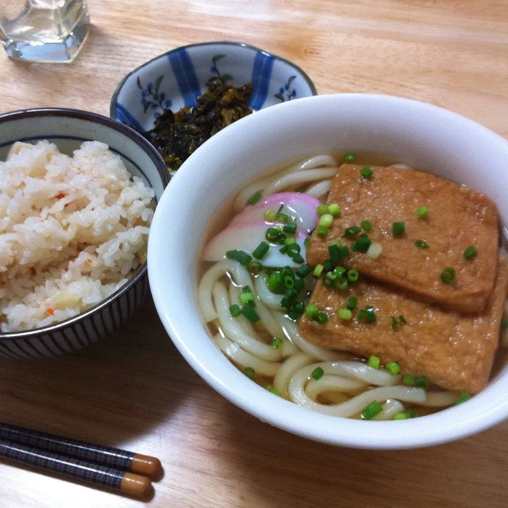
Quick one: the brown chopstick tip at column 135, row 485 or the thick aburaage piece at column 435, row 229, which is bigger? the thick aburaage piece
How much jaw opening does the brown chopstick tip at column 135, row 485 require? roughly 0.9 centimeters
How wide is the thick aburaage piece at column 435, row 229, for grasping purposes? roughly 5.2 centimeters
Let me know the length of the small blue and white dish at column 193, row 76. roughly 12.2 centimeters
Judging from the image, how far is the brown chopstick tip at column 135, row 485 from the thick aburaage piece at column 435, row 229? roughly 17.5 centimeters
